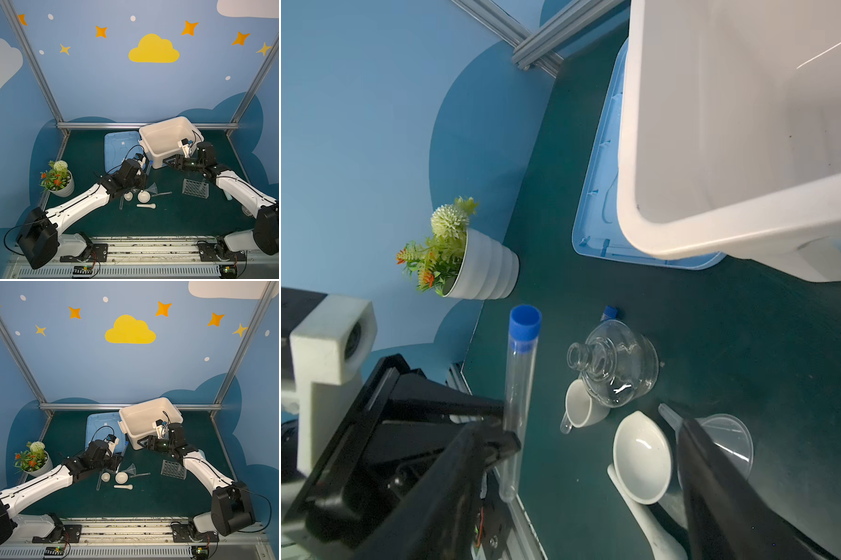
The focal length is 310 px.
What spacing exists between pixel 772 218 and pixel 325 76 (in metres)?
0.72

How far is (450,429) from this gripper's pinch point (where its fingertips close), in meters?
0.11

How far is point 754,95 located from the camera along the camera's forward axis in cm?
23.3

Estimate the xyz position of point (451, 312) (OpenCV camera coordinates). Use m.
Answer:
(-0.253, 0.068, 0.753)

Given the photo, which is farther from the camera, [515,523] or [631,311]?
[515,523]

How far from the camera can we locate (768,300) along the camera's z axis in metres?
0.25

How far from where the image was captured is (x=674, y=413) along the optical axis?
29.0 cm

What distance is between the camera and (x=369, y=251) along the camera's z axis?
64.2cm

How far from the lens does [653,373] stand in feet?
1.03

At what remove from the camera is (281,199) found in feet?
1.84

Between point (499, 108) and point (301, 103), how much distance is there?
34.7 cm

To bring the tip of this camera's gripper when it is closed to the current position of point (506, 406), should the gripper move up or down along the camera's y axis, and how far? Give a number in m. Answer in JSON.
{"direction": "down", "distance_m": 0.023}

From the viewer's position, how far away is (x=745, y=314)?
262mm

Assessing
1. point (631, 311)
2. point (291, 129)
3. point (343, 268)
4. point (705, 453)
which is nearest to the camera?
point (705, 453)

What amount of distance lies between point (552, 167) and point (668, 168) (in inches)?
18.55

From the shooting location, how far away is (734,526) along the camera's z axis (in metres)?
0.07

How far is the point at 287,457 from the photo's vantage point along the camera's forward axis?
0.637 feet

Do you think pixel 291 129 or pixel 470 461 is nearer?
pixel 470 461

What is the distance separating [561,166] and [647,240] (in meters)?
0.48

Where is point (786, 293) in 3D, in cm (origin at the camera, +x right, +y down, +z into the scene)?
(17.6, 1.0, 23.9)

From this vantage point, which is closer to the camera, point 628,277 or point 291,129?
point 628,277

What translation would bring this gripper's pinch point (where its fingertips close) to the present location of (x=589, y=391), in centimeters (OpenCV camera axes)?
(2.6, 6.1, 22.6)

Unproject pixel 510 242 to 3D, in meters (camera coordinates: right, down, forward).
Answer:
(-0.108, -0.081, 0.689)

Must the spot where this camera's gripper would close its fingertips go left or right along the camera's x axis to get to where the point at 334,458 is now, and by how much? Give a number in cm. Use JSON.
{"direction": "left", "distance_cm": 11.4}

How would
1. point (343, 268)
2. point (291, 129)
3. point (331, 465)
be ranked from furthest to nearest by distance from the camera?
point (343, 268), point (291, 129), point (331, 465)

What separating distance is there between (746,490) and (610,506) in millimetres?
318

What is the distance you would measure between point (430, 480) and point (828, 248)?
18.0 centimetres
